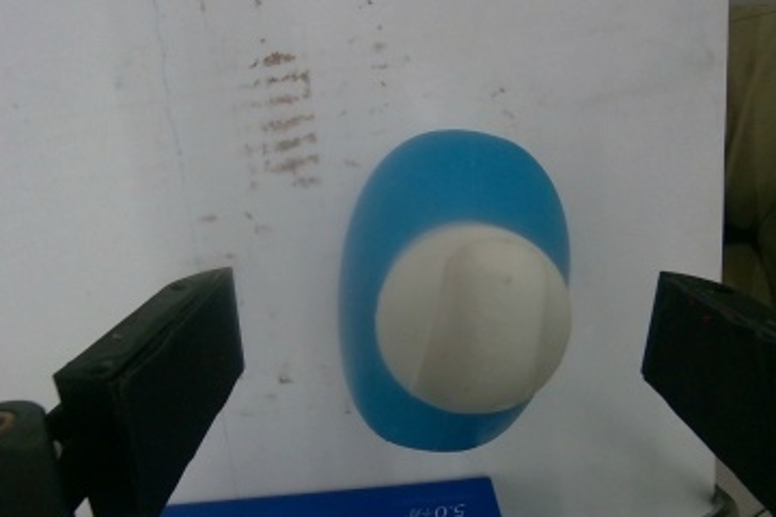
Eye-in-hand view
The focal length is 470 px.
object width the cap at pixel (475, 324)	31 mm.
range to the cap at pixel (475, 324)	69 mm.
